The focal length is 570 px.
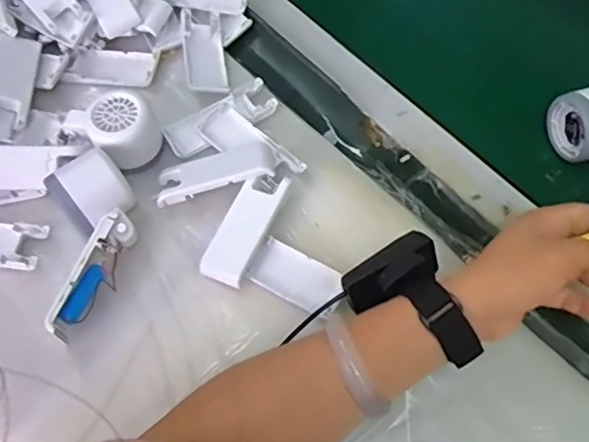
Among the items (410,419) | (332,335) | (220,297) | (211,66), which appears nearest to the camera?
(332,335)

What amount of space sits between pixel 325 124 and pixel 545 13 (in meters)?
0.234

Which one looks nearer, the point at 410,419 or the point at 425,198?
the point at 410,419

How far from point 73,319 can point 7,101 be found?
22.2 cm

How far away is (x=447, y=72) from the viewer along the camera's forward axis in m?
0.570

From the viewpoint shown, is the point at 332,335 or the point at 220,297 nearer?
the point at 332,335

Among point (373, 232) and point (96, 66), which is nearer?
point (373, 232)

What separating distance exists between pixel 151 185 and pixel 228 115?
9.5cm

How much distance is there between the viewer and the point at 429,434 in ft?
1.309

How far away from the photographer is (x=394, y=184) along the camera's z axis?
0.495m

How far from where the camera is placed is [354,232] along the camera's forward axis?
470 mm

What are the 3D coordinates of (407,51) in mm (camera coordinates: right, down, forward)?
(116, -174, 581)

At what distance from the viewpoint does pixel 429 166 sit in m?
0.498

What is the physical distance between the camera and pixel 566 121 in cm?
48.5

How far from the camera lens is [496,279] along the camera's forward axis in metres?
0.360

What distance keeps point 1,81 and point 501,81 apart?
1.589ft

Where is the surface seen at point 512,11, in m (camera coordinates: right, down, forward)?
(0.208, -0.201, 0.541)

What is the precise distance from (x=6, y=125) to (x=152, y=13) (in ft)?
0.585

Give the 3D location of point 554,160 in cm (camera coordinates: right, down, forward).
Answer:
(22.9, -5.3, 49.9)

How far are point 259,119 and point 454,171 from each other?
18.3cm

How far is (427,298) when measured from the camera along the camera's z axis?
0.362 metres

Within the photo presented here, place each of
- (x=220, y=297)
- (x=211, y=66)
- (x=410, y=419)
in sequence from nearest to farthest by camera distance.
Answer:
(x=410, y=419) < (x=220, y=297) < (x=211, y=66)

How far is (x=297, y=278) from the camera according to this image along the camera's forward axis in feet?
1.449
